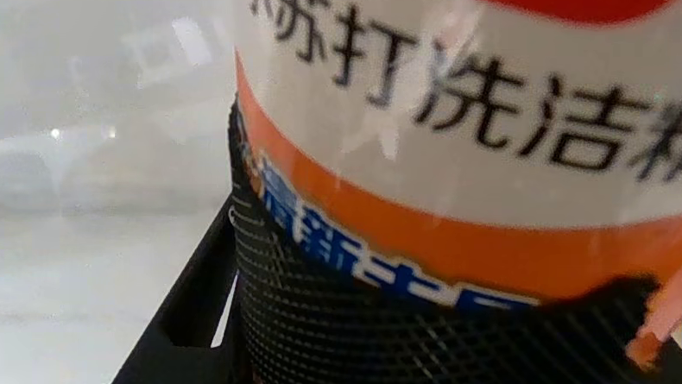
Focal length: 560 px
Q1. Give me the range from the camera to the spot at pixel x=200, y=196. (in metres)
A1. 0.431 m.

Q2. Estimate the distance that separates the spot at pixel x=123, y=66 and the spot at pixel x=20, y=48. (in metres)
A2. 0.058 m.

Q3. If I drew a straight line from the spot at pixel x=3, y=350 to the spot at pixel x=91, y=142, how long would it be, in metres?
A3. 0.243 m.

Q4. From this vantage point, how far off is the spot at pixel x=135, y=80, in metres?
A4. 0.361 m.

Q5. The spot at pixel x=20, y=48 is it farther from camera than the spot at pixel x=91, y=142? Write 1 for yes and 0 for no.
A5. 0

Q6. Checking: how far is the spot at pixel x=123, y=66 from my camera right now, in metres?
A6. 0.353 m.

